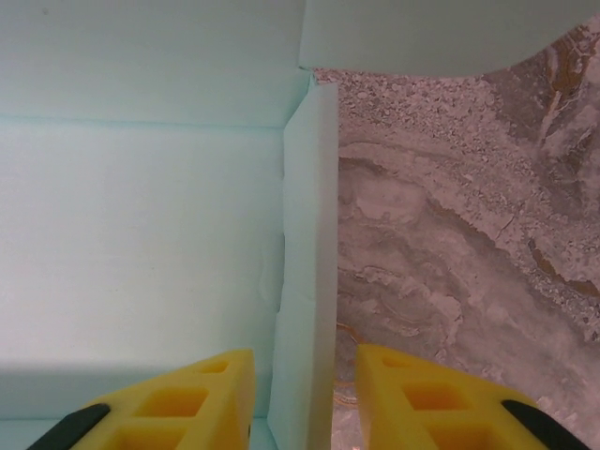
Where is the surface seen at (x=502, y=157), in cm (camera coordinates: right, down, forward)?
(7.4, -2.5, 13.4)

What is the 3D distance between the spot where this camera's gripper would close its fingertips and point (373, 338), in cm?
4.3

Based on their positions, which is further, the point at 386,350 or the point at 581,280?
the point at 581,280

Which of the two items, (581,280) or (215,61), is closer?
(215,61)

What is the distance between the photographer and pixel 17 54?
91 millimetres

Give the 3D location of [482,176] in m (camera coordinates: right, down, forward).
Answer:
(0.066, -0.018, 0.133)

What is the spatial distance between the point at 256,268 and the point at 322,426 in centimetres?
5.7

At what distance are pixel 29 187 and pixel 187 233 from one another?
2.08 inches

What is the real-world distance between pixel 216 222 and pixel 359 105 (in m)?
0.07

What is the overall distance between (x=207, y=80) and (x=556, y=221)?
13.1cm

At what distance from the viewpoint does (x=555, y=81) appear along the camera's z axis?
13.6cm

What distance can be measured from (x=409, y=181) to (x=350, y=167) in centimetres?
2.2

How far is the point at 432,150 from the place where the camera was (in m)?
0.13

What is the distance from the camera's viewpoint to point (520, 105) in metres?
0.14

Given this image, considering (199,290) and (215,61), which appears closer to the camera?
(215,61)

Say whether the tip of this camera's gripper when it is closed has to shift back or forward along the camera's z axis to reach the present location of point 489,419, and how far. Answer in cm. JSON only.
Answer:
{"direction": "back", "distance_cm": 3.5}

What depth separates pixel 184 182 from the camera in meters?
0.12

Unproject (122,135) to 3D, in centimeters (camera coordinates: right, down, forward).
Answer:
(-5.9, -3.0, 12.1)

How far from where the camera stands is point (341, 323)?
5.02 inches

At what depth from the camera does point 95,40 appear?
0.283 ft

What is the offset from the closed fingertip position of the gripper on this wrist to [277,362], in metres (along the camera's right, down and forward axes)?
(-0.008, 0.007, 0.020)

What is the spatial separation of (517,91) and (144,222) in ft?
0.46

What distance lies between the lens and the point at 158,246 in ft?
0.40

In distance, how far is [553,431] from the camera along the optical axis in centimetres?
5.5

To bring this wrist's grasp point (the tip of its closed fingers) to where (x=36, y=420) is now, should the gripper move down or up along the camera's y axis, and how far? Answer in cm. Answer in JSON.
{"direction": "down", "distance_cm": 2.6}
